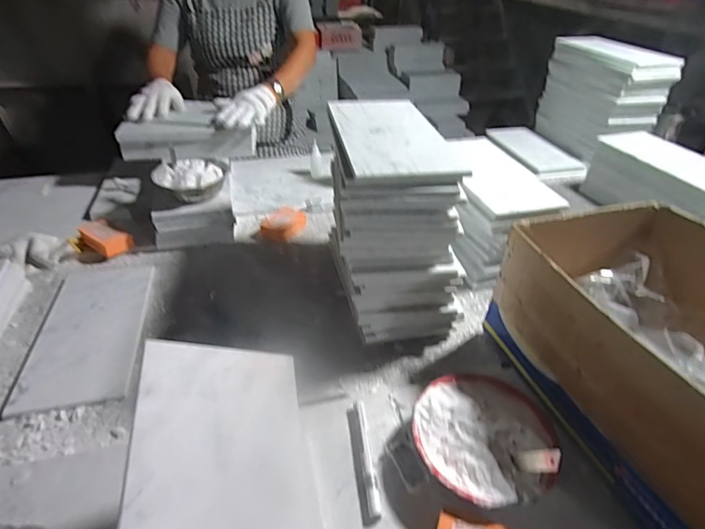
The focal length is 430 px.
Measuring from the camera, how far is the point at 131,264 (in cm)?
84.8

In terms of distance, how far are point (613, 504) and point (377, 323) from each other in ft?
1.19

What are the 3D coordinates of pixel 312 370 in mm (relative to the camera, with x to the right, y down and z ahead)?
(-60, 160, 650)

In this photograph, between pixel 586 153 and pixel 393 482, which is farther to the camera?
pixel 586 153

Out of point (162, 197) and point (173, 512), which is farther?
point (162, 197)

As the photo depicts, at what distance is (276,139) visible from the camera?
4.480 feet

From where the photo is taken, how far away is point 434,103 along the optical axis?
2.42 meters

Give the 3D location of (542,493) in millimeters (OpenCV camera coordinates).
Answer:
(201, 242, 456)

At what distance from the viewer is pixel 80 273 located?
81.4cm

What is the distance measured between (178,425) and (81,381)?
1.139ft

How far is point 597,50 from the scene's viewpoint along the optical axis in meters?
1.21

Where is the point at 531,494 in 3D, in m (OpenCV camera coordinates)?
(0.190, 0.243, 0.456)

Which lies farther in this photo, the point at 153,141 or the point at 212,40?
the point at 212,40

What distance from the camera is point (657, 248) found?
0.68 m

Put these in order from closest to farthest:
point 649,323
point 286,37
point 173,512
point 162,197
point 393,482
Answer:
point 173,512, point 393,482, point 649,323, point 162,197, point 286,37

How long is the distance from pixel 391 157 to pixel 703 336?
535 mm

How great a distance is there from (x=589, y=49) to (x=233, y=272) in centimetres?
117.3

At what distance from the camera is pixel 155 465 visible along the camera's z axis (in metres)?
0.34

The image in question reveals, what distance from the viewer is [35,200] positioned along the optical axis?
1023 millimetres

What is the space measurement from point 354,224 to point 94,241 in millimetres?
584

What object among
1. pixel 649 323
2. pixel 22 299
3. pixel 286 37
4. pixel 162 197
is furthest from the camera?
pixel 286 37

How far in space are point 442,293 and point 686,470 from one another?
0.34 metres

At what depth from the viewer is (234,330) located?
0.71 metres
